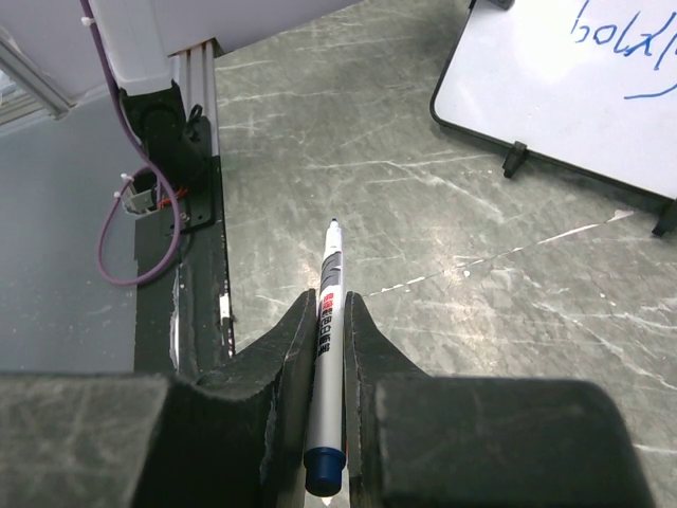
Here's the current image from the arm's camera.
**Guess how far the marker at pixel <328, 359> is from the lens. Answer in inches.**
4.7in

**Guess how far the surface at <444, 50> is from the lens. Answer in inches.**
22.7in

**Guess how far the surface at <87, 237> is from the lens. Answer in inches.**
22.6in

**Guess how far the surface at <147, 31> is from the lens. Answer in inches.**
16.2in

